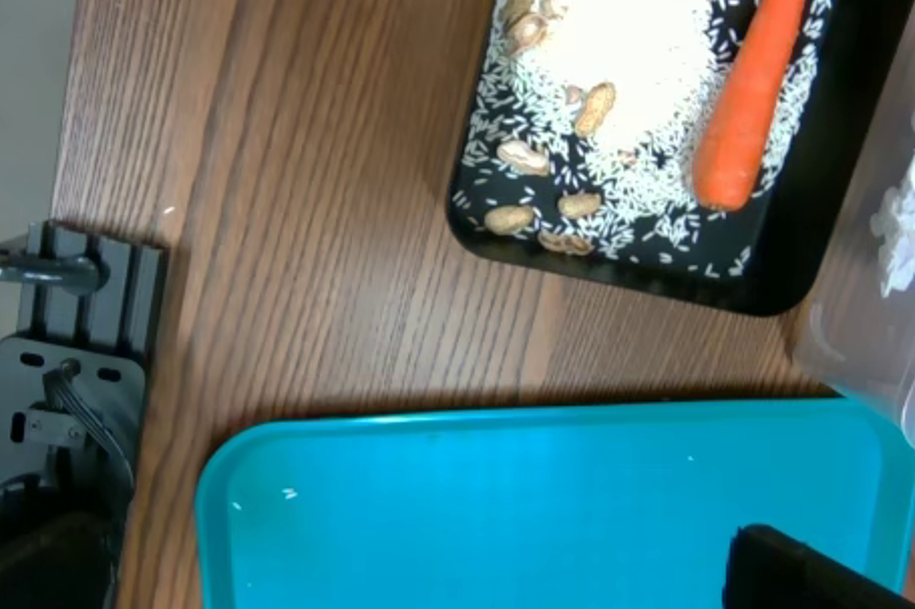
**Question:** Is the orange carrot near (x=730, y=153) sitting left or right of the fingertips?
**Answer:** Right.

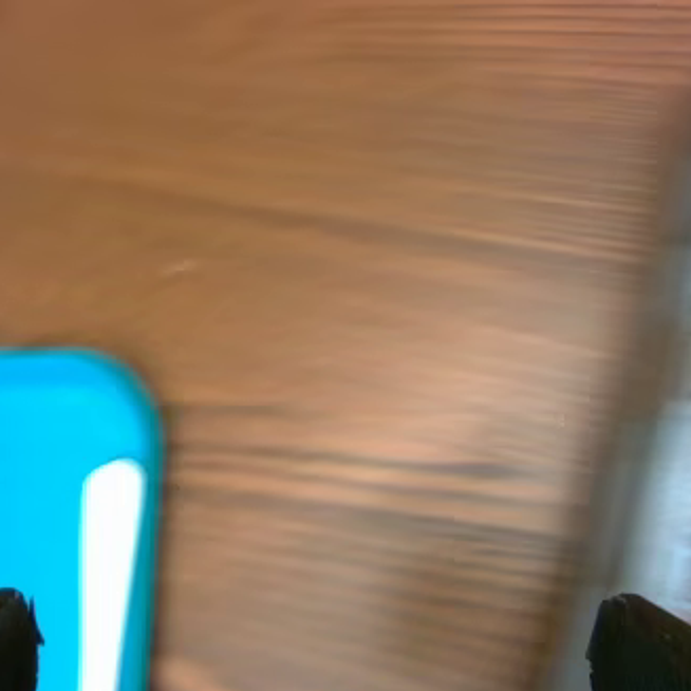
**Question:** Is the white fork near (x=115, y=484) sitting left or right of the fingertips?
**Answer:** Left.

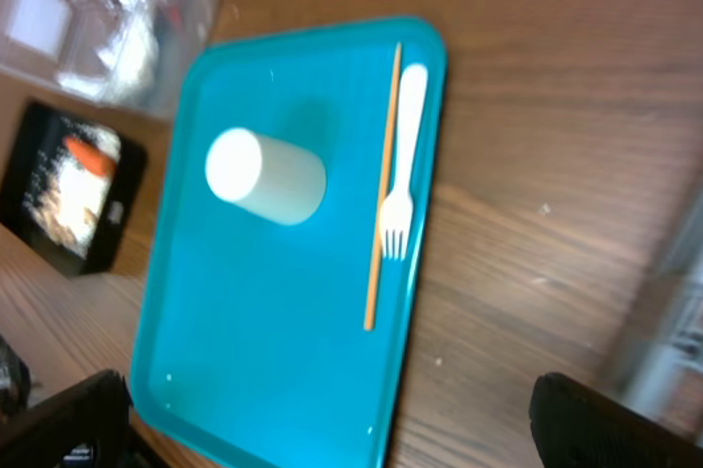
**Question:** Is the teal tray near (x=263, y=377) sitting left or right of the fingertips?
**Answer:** Left.

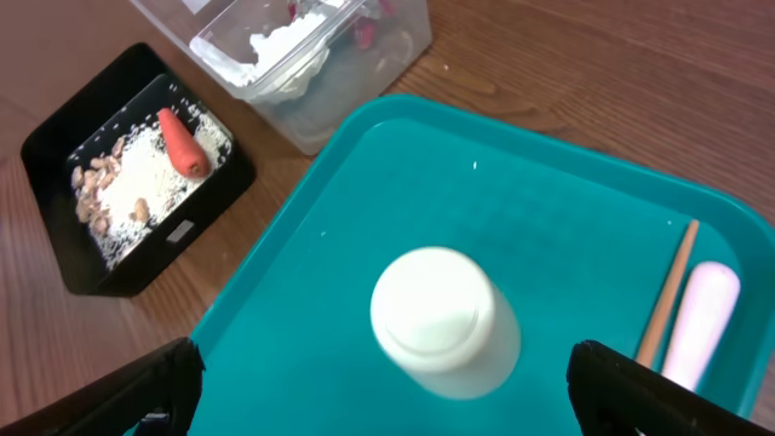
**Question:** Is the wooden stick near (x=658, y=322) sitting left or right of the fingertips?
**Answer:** Right.

